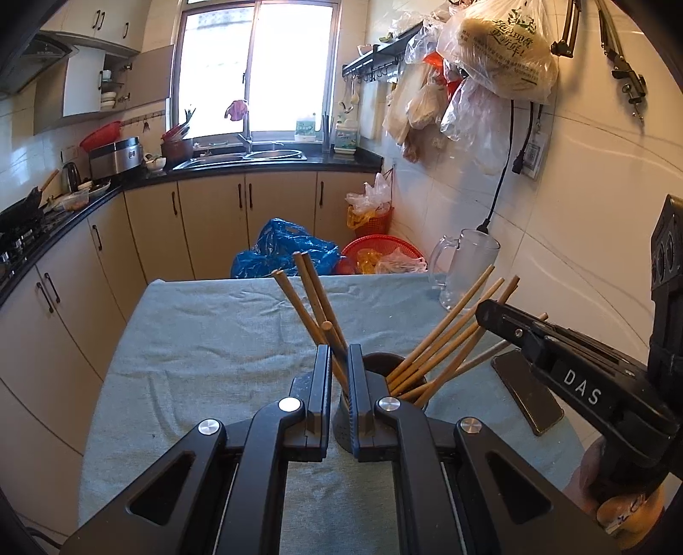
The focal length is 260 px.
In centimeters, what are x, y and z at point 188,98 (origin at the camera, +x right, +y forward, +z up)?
(-105.6, 126.1, 129.5)

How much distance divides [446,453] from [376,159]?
1.460 meters

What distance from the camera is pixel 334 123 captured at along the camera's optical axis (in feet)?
4.868

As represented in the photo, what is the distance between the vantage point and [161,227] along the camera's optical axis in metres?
1.175

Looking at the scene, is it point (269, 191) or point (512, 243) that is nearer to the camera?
point (512, 243)

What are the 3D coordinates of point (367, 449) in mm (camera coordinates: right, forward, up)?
(8, 64, -47)

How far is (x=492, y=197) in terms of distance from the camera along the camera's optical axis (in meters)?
0.590

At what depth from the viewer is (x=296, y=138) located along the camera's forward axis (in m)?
1.592

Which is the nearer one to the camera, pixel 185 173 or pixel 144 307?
pixel 144 307

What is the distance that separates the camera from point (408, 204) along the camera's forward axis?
3.492ft

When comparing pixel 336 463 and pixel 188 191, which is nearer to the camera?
pixel 336 463

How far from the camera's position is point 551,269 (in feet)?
1.425

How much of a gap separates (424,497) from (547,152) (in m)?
0.652

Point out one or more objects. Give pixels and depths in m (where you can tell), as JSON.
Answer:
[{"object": "chopstick", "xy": [337, 354]}, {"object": "cloth-covered table", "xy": [205, 342], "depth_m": 0.354}]

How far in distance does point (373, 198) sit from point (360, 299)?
76.3cm

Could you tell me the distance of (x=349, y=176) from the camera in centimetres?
128.3

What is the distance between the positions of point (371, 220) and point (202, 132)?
1.382m

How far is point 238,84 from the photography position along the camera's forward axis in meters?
1.310
